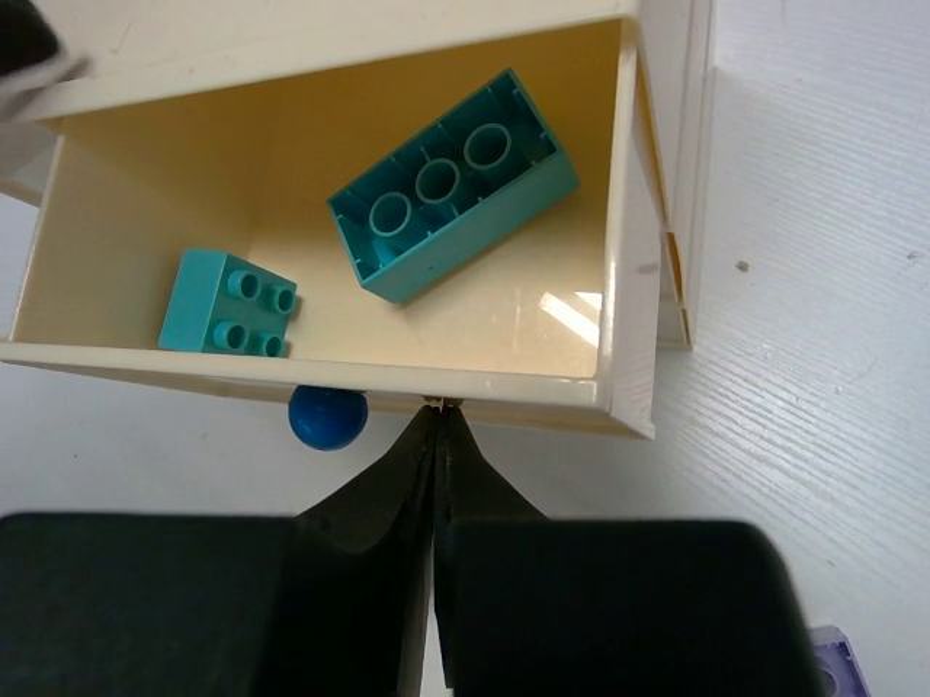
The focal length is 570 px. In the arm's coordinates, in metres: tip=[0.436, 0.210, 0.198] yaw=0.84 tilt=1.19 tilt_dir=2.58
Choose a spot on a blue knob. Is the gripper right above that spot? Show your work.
Blue knob: at (327, 417)
Spot straight below the gripper: (441, 420)
Error right in the picture ≈ -0.025 m
Error up in the picture ≈ 0.001 m
Picture right, in the arm's axes = (cos(yaw), sin(yaw)) = (cos(0.84), sin(0.84)) = (0.667, 0.745)
Picture up, in the arm's axes = (-sin(yaw), cos(yaw)) = (-0.745, 0.667)
Move = error right × picture right + error up × picture up = -0.025 × (0.667, 0.745) + 0.001 × (-0.745, 0.667) = (-0.017, -0.018) m
Goal = tip + move = (0.436, 0.210) + (-0.017, -0.018) = (0.419, 0.192) m
Distance to move = √((-0.017)² + (-0.018)²) = 0.025 m
Lined up (within 0.02 m)? 0.025 ≥ 0.02, so no
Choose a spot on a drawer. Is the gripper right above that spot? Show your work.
Drawer: at (538, 334)
Spot straight below the gripper: (441, 420)
Error right in the picture ≈ 0.021 m
Error up in the picture ≈ 0.028 m
Picture right, in the arm's axes = (cos(yaw), sin(yaw)) = (cos(0.84), sin(0.84)) = (0.667, 0.745)
Picture up, in the arm's axes = (-sin(yaw), cos(yaw)) = (-0.745, 0.667)
Move = error right × picture right + error up × picture up = 0.021 × (0.667, 0.745) + 0.028 × (-0.745, 0.667) = (-0.007, 0.034) m
Goal = tip + move = (0.436, 0.210) + (-0.007, 0.034) = (0.429, 0.244) m
Distance to move = √((-0.007)² + 0.034²) = 0.035 m
Lined up (within 0.02 m)? 0.035 ≥ 0.02, so no
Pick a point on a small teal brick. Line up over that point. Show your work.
Small teal brick: at (230, 305)
Spot straight below the gripper: (441, 420)
Error right in the picture ≈ -0.072 m
Error up in the picture ≈ 0.039 m
Picture right, in the arm's axes = (cos(yaw), sin(yaw)) = (cos(0.84), sin(0.84)) = (0.667, 0.745)
Picture up, in the arm's axes = (-sin(yaw), cos(yaw)) = (-0.745, 0.667)
Move = error right × picture right + error up × picture up = -0.072 × (0.667, 0.745) + 0.039 × (-0.745, 0.667) = (-0.077, -0.028) m
Goal = tip + move = (0.436, 0.210) + (-0.077, -0.028) = (0.359, 0.182) m
Distance to move = √((-0.077)² + (-0.028)²) = 0.082 m
Lined up before the move (within 0.02 m)? 0.082 ≥ 0.02, so no
